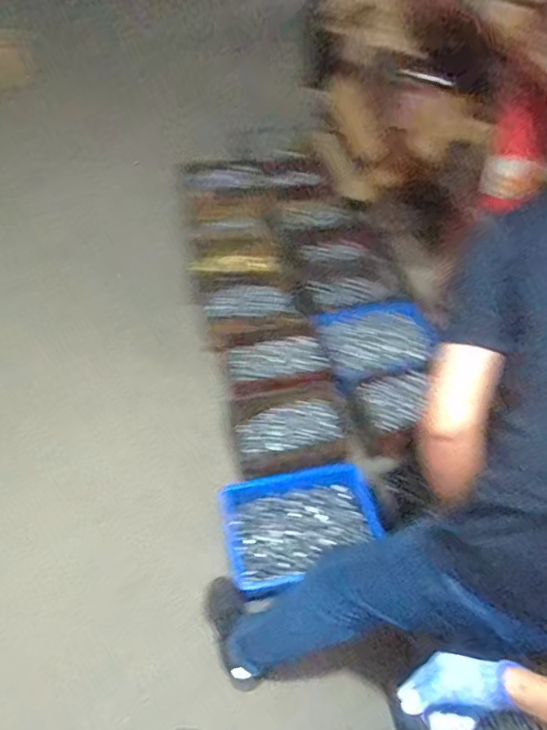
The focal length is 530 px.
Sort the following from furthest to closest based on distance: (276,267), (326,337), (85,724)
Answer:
(276,267) > (326,337) > (85,724)

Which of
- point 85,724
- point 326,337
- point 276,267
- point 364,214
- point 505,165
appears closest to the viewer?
point 85,724

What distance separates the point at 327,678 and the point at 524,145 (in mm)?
1528

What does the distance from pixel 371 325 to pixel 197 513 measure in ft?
3.128

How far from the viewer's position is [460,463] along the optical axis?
2.560ft

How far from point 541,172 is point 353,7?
4.780 feet

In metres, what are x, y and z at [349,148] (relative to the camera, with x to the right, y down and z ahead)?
(0.367, -1.023, 2.664)

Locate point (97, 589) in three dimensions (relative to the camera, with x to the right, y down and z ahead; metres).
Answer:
(-0.514, 0.661, 1.492)

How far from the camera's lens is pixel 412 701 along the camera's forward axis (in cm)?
58.1

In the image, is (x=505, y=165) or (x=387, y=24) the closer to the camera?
(x=505, y=165)

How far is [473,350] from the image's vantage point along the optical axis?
768 mm

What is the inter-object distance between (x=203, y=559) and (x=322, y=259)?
1377 mm

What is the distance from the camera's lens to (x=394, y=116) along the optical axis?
2.280m

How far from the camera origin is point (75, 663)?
4.209ft

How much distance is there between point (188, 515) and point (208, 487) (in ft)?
0.364

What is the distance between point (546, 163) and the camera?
1.461 meters

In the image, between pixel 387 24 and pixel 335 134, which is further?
pixel 335 134

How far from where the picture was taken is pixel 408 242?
247.6 cm

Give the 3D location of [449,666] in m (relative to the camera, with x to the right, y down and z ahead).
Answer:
(0.206, 0.354, 0.574)

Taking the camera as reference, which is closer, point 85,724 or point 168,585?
point 85,724

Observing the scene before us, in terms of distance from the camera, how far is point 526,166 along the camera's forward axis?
155.3cm

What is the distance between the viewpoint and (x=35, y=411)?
1776 mm

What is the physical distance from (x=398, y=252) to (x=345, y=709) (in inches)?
76.13
